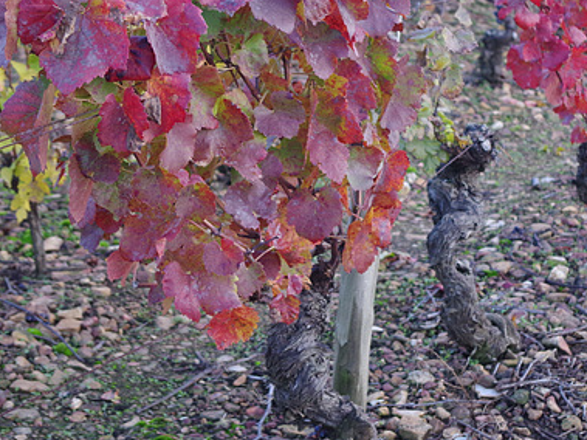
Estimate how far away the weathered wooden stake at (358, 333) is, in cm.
213.1
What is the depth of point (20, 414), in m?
2.334
